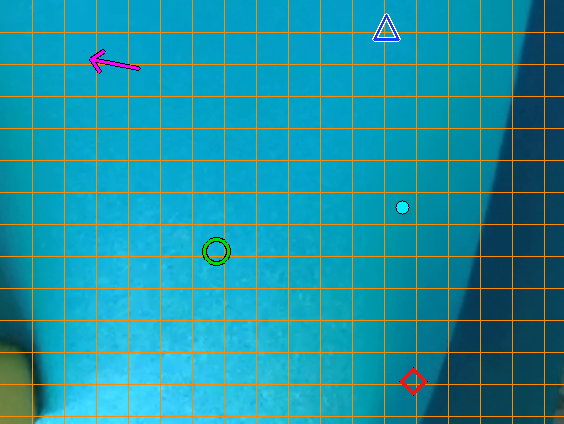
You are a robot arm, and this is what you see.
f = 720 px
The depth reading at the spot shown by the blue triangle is 0.086 meters.
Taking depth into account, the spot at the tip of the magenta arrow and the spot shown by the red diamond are 0.068 meters apart.
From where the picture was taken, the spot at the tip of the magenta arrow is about 0.113 meters away.
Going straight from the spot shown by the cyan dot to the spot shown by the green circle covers 0.031 meters.
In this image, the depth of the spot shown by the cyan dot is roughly 0.090 meters.
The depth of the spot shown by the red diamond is 0.096 meters.
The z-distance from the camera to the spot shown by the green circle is 0.108 meters.
